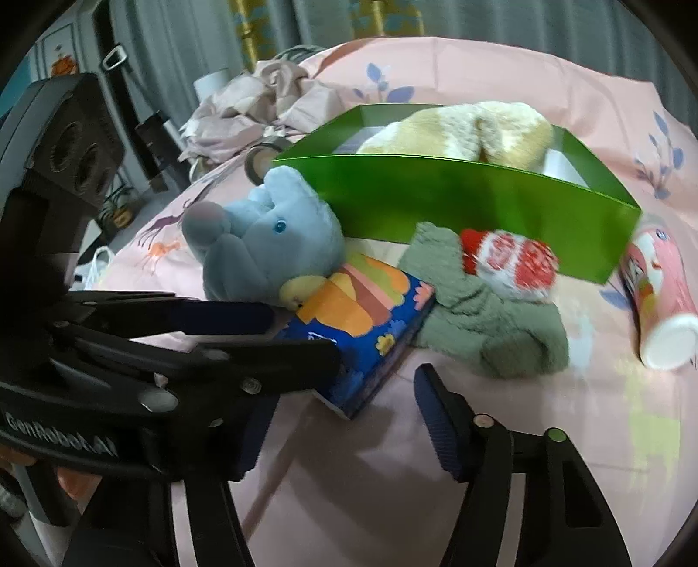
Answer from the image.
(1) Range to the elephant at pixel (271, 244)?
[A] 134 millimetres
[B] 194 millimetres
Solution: [A] 134 millimetres
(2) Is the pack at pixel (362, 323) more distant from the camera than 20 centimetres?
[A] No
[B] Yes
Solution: [A] No
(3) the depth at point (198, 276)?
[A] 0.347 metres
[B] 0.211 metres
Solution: [B] 0.211 metres
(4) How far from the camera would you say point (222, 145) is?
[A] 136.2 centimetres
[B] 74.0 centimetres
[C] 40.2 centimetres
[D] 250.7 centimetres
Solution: [C] 40.2 centimetres
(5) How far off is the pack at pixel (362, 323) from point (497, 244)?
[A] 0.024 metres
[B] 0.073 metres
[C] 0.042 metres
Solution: [B] 0.073 metres
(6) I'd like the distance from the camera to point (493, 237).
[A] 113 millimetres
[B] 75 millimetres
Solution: [A] 113 millimetres
